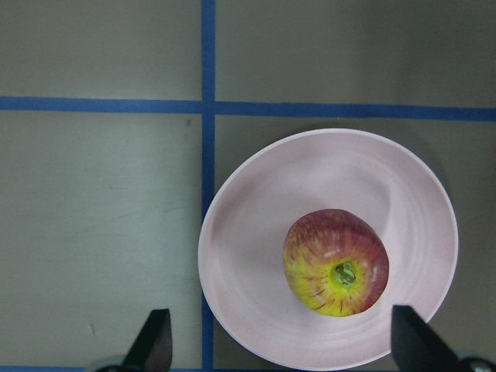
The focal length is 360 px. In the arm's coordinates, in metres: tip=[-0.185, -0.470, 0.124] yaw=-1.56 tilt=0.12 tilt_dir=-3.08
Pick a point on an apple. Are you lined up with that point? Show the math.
Apple: at (335, 256)
Where the gripper would land: (264, 220)
Error right in the image ≈ 0.042 m
Error up in the image ≈ -0.001 m
Image right, in the arm's axes = (cos(yaw), sin(yaw)) = (cos(-1.56), sin(-1.56)) = (0.011, -1.000)
Image up, in the arm's axes = (-sin(yaw), cos(yaw)) = (1.000, 0.011)
Move = error right · image right + error up · image up = 0.042 · (0.011, -1.000) + (-0.001) · (1.000, 0.011) = (-0.001, -0.042) m
New position = tip + move = (-0.185, -0.470) + (-0.001, -0.042) = (-0.186, -0.512) m
Length of the move = √((-0.001)² + (-0.042)²) = 0.042 m
Lined up (within 0.02 m)? 0.042 ≥ 0.02, so no
